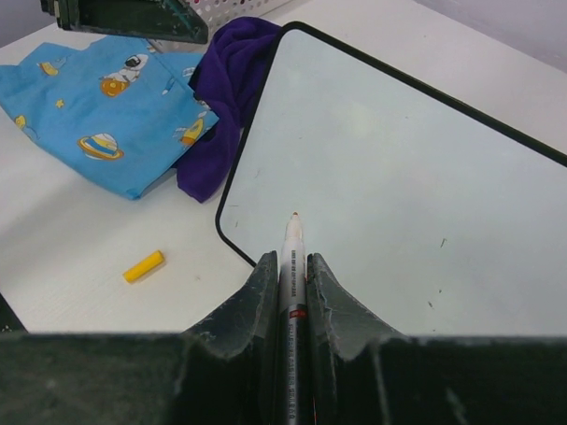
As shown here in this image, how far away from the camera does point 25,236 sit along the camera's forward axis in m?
0.432

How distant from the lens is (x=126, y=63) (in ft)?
1.806

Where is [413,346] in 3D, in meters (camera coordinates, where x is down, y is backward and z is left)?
(0.011, -0.033, -0.011)

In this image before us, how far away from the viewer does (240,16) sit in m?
0.604

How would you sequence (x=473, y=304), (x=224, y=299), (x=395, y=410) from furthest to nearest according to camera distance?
(x=224, y=299) → (x=473, y=304) → (x=395, y=410)

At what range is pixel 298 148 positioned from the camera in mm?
325

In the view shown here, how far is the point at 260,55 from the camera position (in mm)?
516

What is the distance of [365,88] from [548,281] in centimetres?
17.1

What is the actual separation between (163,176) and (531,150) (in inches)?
14.56

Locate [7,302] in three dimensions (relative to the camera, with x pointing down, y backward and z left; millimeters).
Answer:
(87, -396, 267)

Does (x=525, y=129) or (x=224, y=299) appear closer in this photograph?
(x=224, y=299)

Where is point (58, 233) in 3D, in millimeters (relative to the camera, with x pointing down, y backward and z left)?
(22, -434, 238)

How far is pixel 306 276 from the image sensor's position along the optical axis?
13.1cm

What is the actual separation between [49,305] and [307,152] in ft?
0.942

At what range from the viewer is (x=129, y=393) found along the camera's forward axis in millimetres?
32

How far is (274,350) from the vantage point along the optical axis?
0.337ft

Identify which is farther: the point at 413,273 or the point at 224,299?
the point at 224,299

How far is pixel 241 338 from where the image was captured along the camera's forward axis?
7.4 centimetres

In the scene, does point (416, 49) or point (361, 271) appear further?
point (416, 49)

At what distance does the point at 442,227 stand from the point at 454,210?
0.56 inches

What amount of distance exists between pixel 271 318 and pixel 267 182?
260 mm

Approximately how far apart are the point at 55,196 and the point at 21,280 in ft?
0.332

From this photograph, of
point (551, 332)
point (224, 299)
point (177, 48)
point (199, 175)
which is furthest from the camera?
point (177, 48)
